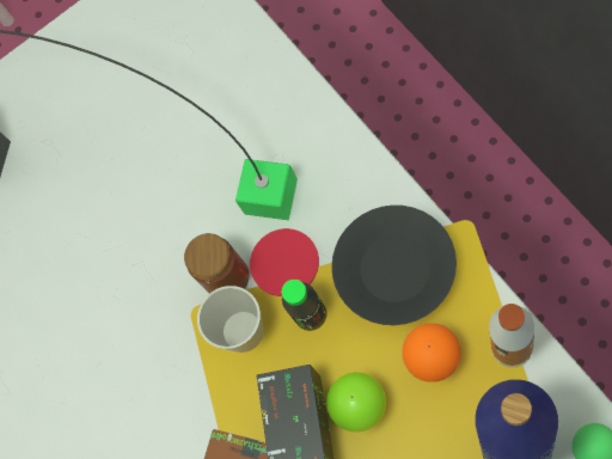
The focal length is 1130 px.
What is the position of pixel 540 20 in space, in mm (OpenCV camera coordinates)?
(344, -306, 1643)

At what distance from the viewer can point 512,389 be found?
1.178 m

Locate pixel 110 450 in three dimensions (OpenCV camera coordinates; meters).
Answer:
(-0.257, 0.291, 1.508)

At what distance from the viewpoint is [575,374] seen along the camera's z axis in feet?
4.690

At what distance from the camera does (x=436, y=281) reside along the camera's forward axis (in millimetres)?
1487

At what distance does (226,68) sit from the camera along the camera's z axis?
1.656 meters

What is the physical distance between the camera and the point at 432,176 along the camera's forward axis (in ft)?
7.278

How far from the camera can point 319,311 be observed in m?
1.464

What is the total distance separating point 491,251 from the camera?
2149mm

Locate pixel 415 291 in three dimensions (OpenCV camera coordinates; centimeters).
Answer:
(14.5, 8.2, 149.5)

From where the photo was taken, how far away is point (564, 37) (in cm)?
160.6

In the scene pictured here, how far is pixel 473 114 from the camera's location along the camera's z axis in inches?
88.33
